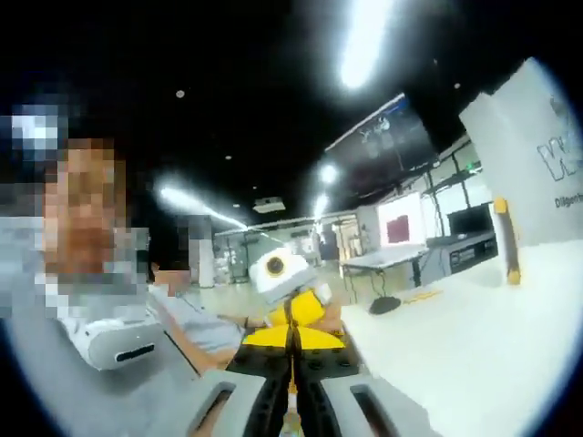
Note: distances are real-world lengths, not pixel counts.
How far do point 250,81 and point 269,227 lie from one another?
4131 mm

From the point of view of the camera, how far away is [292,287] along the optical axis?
9.69 inches

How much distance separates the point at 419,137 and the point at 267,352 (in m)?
0.809

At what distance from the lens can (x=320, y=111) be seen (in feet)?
6.992

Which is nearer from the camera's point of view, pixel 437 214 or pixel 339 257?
pixel 437 214

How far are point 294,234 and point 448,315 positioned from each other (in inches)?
193.38

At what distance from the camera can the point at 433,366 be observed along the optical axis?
17.9 centimetres

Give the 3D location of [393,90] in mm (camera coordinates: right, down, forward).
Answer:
(1255, -1836, 1666)

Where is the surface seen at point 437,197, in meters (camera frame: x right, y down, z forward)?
(3.377, -0.905, 3.528)

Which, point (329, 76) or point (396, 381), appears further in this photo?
point (329, 76)

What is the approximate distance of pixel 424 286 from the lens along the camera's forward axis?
0.556m

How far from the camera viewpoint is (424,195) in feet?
12.913

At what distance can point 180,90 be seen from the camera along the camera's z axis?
1.274 metres

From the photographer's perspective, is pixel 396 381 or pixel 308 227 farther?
pixel 308 227

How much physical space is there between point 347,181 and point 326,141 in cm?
224.1

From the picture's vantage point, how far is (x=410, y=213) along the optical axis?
698 mm

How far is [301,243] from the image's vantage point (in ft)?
16.877

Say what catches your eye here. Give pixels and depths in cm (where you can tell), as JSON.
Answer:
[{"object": "coffee pouch", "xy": [283, 281], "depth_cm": 24.6}, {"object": "white table", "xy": [465, 337]}]
